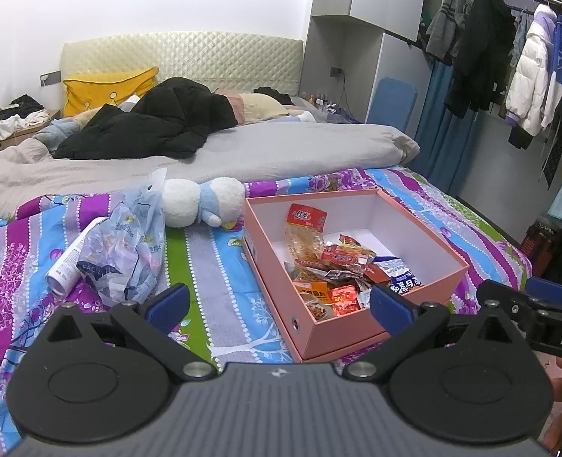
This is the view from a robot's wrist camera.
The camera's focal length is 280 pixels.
So how much further back is the surface at (295, 190) than the surface at (124, 226), then?
A) 81 millimetres B) 177 millimetres C) 262 millimetres D) 120 millimetres
Answer:
C) 262 millimetres
the depth at the surface at (138, 22)?
A) 555 millimetres B) 856 millimetres C) 1320 millimetres D) 360 millimetres
Answer:
C) 1320 millimetres
How far into the scene is the surface at (326, 68), counting from the camera?
A) 7233 millimetres B) 3875 millimetres C) 2076 millimetres D) 13502 millimetres
Answer:
C) 2076 millimetres
